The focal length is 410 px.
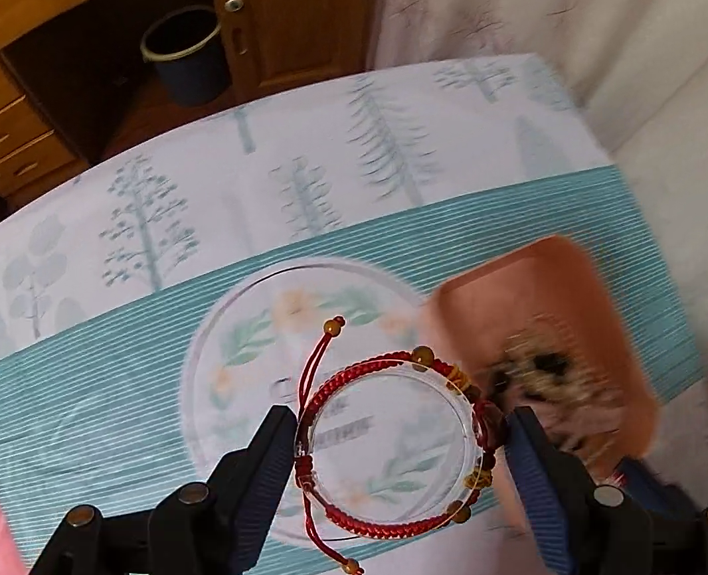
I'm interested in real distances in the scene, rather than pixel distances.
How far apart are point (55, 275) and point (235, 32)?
0.734 metres

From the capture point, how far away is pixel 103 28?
32.98 inches

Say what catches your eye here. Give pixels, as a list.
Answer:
- red braided bracelet [392, 526]

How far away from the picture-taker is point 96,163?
40.64 inches

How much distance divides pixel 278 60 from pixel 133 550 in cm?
103.3

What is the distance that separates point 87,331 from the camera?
26.9 cm

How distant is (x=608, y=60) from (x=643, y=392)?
35.2 cm

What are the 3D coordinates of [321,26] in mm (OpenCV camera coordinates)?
(-91, -608, 810)

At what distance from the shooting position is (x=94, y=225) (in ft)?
0.956

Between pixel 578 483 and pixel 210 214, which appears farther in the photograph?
pixel 210 214

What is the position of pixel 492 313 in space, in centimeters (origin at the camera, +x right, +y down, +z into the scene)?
(10.0, 1.8, 28.4)

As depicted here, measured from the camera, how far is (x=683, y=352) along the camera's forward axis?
0.285m

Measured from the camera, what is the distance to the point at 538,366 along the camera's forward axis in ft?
0.809

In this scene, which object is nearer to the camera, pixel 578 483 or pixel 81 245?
pixel 578 483

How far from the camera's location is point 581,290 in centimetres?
27.1

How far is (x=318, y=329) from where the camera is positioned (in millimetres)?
278

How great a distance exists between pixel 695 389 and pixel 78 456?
54.1 cm

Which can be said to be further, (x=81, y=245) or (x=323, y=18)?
(x=323, y=18)
